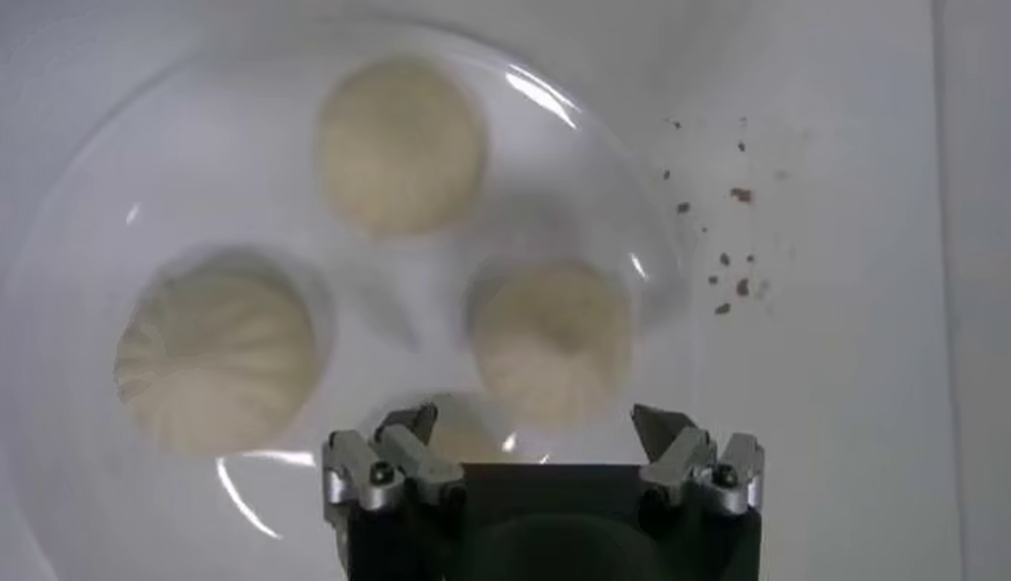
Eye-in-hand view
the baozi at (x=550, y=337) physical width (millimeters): 86
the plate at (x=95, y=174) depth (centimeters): 22.3
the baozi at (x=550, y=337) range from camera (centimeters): 28.0
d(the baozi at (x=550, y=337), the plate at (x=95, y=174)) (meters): 0.220
